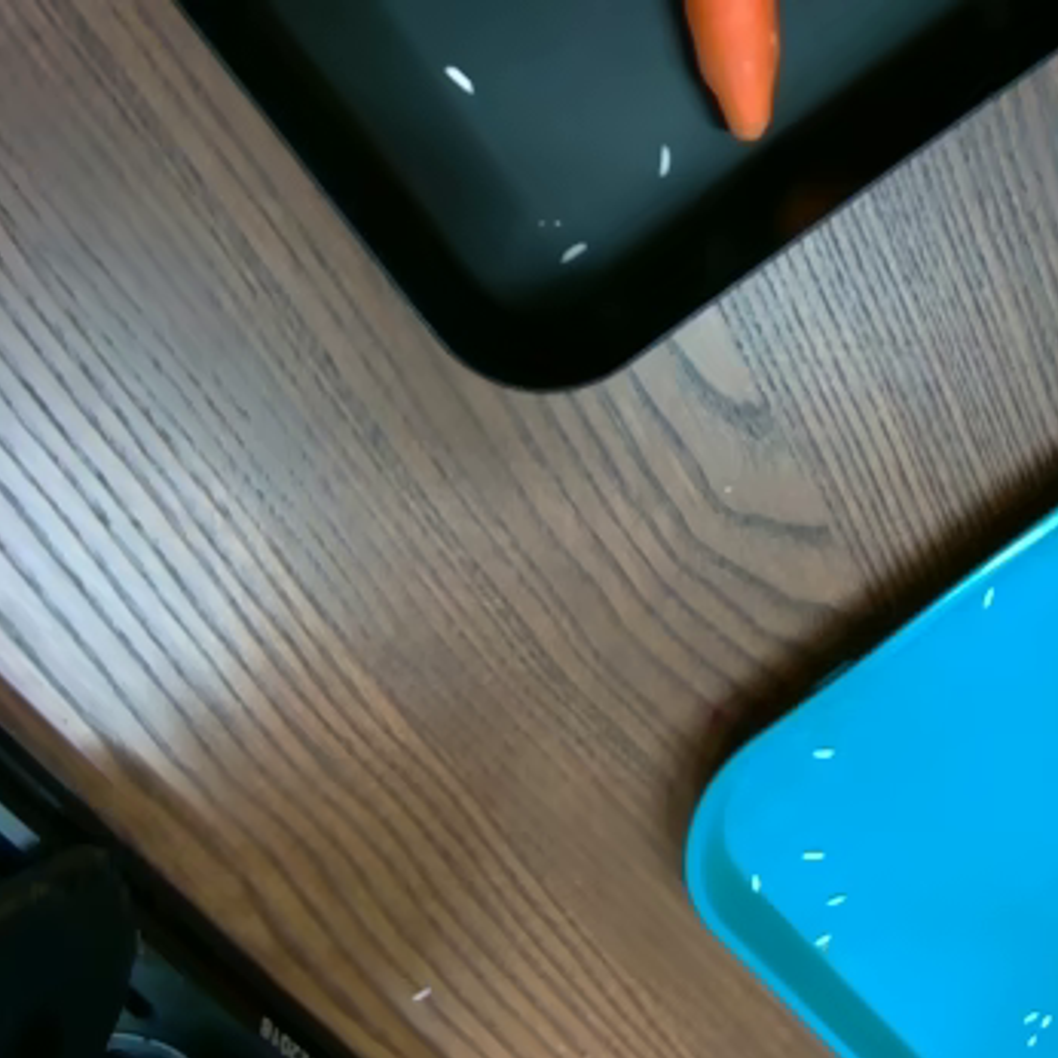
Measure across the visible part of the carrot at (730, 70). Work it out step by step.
Actual size ≈ 1.6 cm
Opposite edges: (698, 70), (778, 70)
Size in the image = 778 - 698 = 80 px
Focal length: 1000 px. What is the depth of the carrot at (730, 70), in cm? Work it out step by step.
Distance = focal length · actual size / size in the image = 1000 · 1.6 / 80 = 20.0 cm
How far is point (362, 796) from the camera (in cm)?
27.1
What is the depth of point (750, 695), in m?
0.275
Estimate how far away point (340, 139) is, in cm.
19.9
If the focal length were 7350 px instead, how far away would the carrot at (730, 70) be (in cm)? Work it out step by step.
Distance = focal length · actual size / size in the image = 7350 · 1.6 / 80 = 147.0 cm
